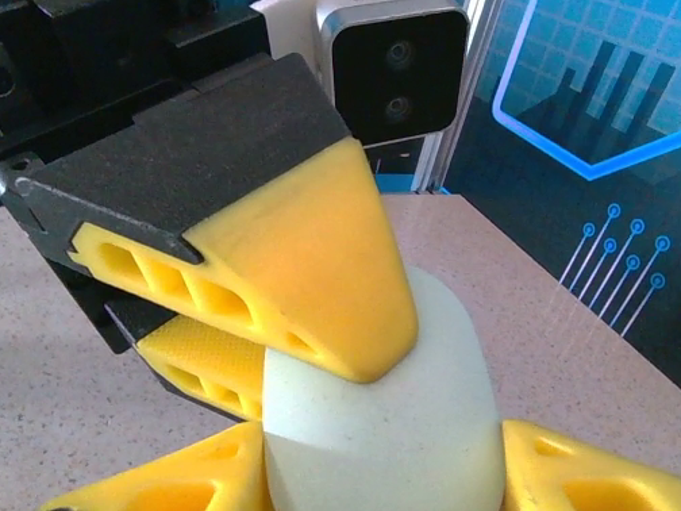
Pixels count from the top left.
Query: Tell me whether the case located at (396,456) is closer to the camera than the spot at pixel (283,83). True or false?
Result: True
Query: Tell me whether the spot at pixel (68,126) is closer to the camera than the spot at pixel (281,273). True or false?
Result: False
Query: Tell me whether the spot at pixel (639,490) is closer to the camera than the spot at pixel (145,289). True or false?
Result: True
Query: Tell me whether the spot at pixel (649,421) is closer to the camera than the spot at pixel (188,453). True or false?
Result: False
Query: Using depth, how far is the case located at (396,456) from the spot at pixel (68,126)?
Result: 86 millimetres
Query: Tell me the distance between the spot at pixel (188,453) and the spot at pixel (283,83).
Result: 67 millimetres
